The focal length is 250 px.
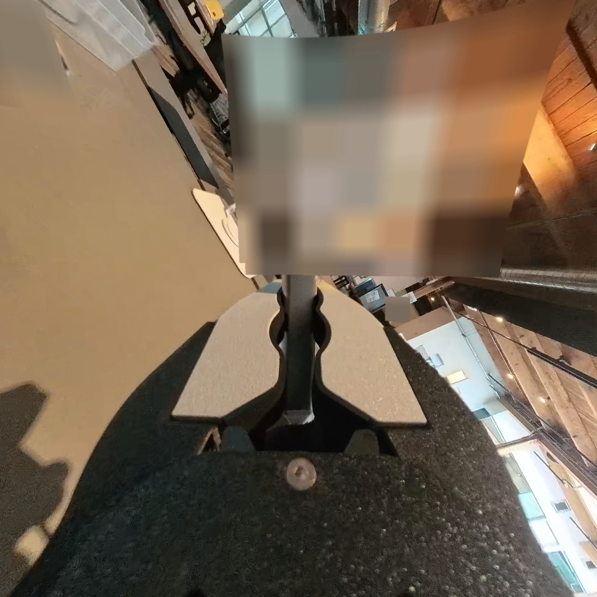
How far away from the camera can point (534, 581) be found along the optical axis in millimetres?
41

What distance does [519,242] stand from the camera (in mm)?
3935

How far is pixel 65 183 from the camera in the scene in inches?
10.69

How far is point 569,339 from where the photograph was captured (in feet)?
8.02

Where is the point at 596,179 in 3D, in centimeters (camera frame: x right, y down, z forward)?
(302.8, -120.8, 254.5)

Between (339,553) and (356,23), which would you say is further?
(356,23)

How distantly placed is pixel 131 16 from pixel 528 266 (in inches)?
160.20

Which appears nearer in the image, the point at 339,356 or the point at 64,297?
the point at 339,356

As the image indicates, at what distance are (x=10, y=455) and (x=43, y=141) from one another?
310 millimetres

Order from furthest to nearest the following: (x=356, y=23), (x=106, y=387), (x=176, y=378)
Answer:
(x=356, y=23) → (x=106, y=387) → (x=176, y=378)

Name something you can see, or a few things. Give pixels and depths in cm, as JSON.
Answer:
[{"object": "slim dark grey hub", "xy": [297, 355], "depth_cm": 11.2}]

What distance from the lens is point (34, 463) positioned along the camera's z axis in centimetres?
15.5

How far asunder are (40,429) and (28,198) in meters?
0.20

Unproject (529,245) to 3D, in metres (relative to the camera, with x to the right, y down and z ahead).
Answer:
(3.578, -0.819, 3.871)

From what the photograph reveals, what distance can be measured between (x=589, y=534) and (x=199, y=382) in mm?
7924

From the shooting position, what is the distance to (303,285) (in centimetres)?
10.8

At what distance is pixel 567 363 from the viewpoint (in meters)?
4.17

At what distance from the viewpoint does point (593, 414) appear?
4363 millimetres
